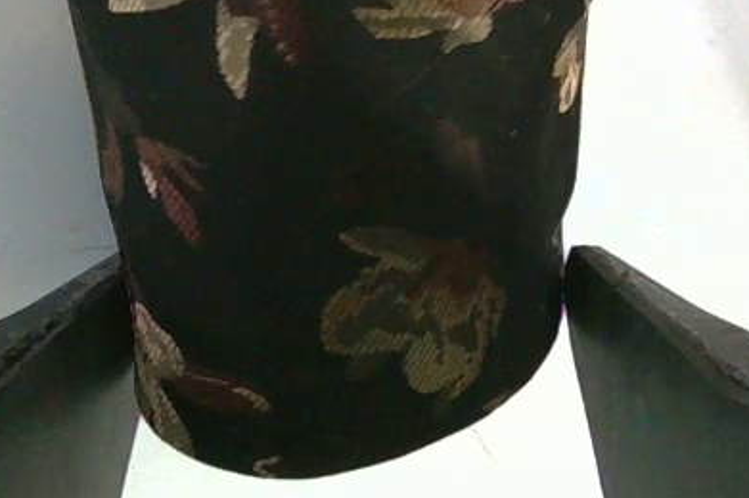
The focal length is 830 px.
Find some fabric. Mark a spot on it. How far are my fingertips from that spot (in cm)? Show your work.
Where the fingertips would meet: pixel (352, 263), depth ≈ 14.9 cm
Fabric: pixel (334, 52), depth ≈ 9.2 cm
Ahead = object depth - fingertip depth = 9.2 - 14.9 = -5.7 cm
Right of the fingertips ≈ -0.1 cm
Down from the fingertips ≈ -3.0 cm
Distance = sqrt(ahead^2 + right^2 + down^2) = sqrt((-5.7)^2 + (-0.1)^2 + (-3.0)^2) = 6.4 cm
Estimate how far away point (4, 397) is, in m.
0.09
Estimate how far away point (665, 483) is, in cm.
9.8
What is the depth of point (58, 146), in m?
0.14
